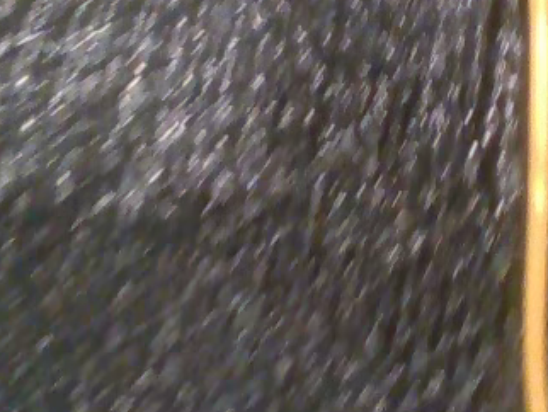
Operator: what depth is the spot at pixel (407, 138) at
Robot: about 0.297 m
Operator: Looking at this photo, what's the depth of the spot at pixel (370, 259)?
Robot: about 0.298 m
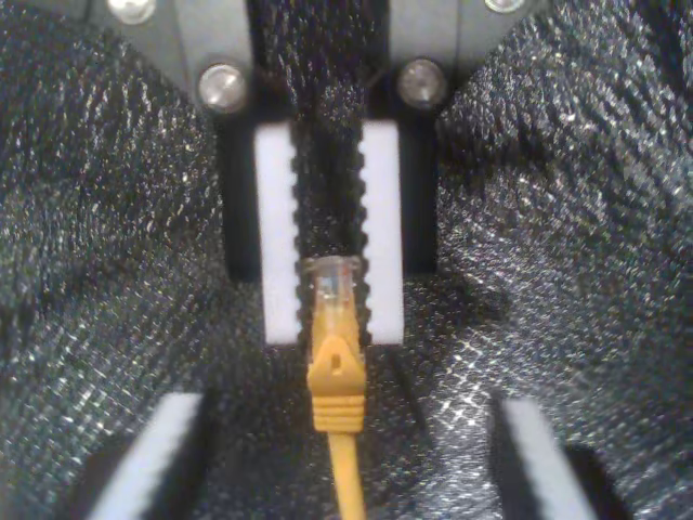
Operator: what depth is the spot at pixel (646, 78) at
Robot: about 0.376 m
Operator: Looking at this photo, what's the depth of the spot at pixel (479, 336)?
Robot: about 0.387 m
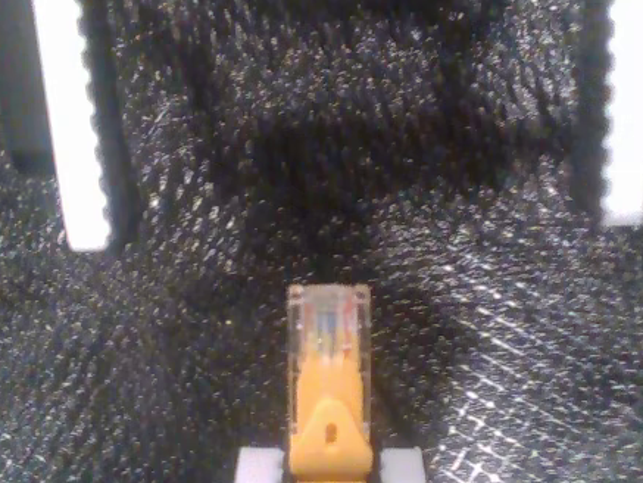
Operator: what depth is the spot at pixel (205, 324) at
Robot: about 0.411 m
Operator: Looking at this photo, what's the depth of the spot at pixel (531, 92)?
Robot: about 0.406 m
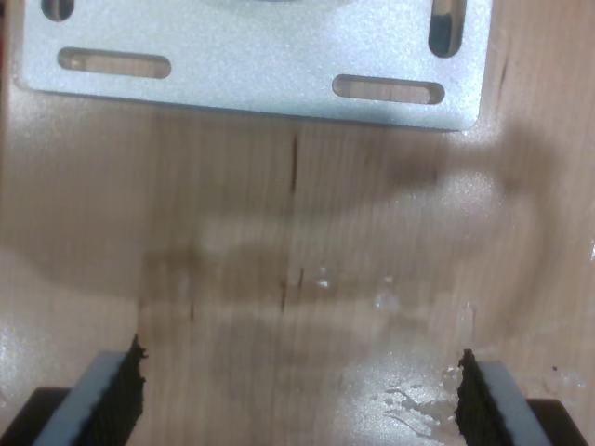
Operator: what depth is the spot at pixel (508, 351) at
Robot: about 0.185 m
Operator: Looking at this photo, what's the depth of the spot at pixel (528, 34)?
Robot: about 0.170 m
